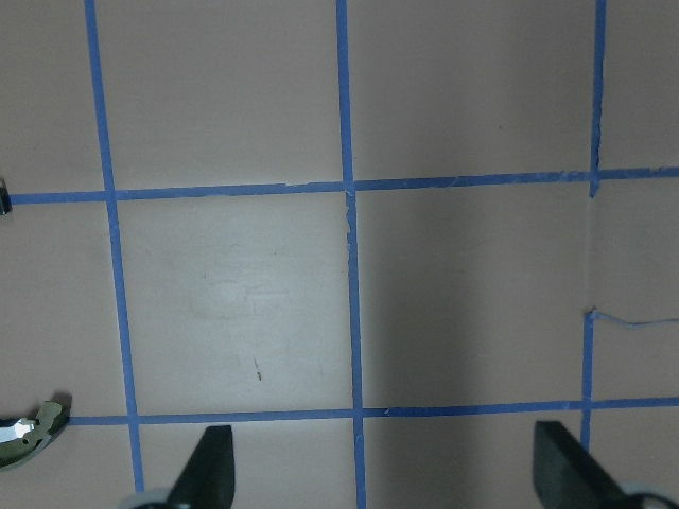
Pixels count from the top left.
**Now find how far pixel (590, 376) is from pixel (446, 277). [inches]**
about 7 inches

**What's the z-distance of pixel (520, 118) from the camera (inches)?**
about 19 inches

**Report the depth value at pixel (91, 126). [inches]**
about 19 inches

